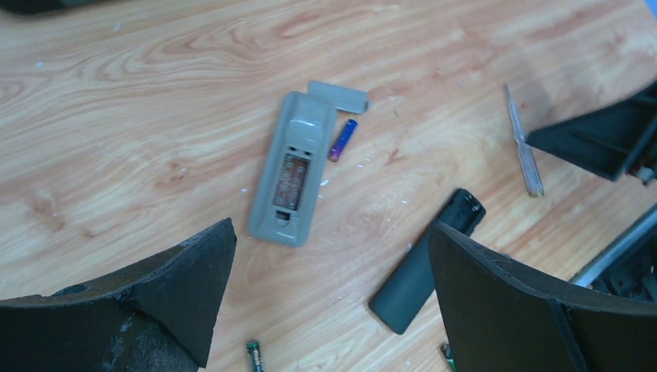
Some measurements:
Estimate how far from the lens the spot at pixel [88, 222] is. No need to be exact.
That's 25 cm.
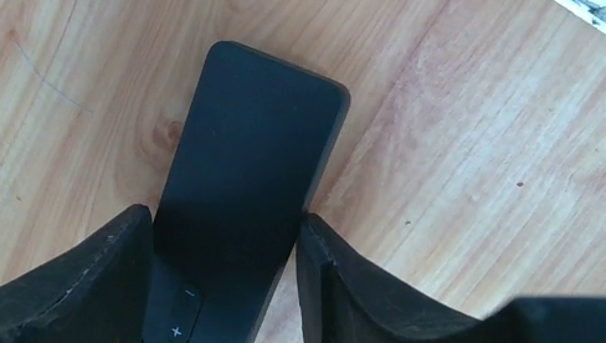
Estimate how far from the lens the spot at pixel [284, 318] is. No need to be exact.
That's 16 cm.
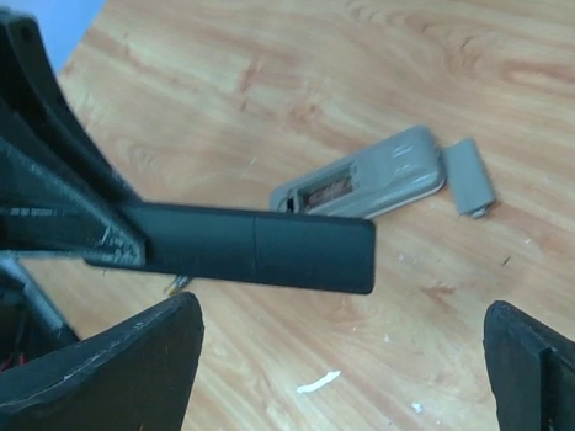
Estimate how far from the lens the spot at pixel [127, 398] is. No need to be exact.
That's 10 cm.
